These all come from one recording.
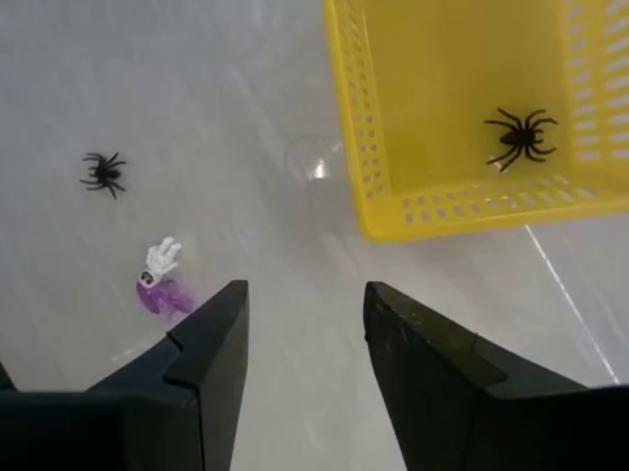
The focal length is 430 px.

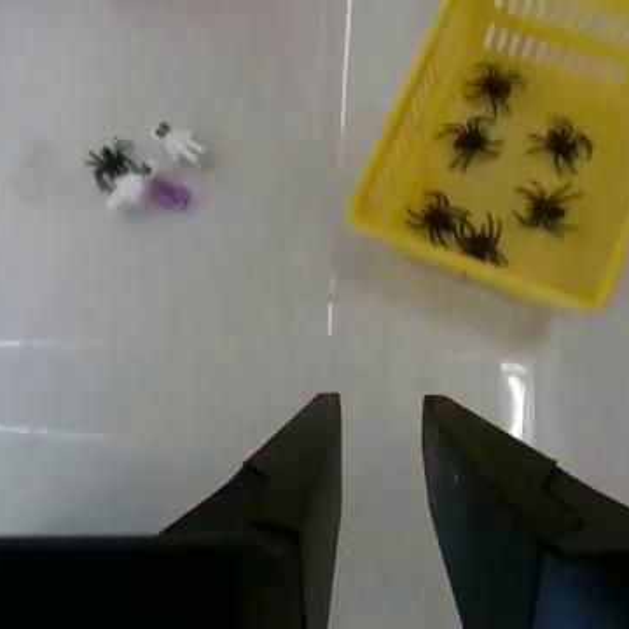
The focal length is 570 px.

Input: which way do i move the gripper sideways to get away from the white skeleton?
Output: Right
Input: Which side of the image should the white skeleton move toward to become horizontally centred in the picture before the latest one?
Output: Right
